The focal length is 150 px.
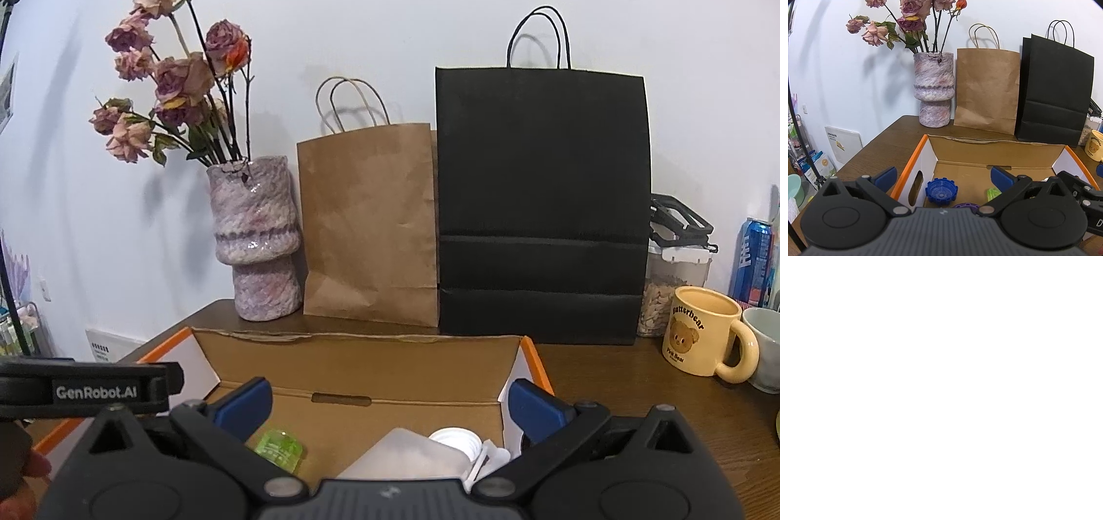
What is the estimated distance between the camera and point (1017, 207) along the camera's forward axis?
0.187 ft

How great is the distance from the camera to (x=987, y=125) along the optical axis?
1.549 feet

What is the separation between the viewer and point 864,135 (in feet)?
2.525

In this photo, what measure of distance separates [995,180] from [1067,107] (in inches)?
16.56

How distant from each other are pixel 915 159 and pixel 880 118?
537 millimetres

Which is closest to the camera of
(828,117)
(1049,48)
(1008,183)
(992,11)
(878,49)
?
(1008,183)

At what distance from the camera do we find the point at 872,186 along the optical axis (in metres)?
0.078

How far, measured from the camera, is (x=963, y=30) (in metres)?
0.426

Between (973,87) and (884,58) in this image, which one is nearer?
(973,87)

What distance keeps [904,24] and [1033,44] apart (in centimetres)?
35.2

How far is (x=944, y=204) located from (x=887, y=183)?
0.459ft

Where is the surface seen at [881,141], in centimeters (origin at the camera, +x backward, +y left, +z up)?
(-41.1, 18.8, -3.0)

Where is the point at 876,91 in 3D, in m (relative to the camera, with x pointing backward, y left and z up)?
(-0.624, 0.318, 0.185)

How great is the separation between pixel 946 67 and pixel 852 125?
68.7cm

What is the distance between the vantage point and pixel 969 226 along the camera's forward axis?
0.161 feet

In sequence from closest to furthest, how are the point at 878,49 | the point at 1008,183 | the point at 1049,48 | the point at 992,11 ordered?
the point at 1008,183
the point at 1049,48
the point at 992,11
the point at 878,49

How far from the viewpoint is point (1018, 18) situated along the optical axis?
1.148ft

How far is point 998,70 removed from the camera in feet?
1.335

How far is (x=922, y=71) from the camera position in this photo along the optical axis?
0.404 metres

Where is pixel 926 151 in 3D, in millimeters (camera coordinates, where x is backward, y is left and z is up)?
(-282, 35, -39)

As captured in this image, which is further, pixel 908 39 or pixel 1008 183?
pixel 908 39

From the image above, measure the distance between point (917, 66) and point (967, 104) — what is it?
20.6 centimetres

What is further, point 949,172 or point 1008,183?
point 949,172
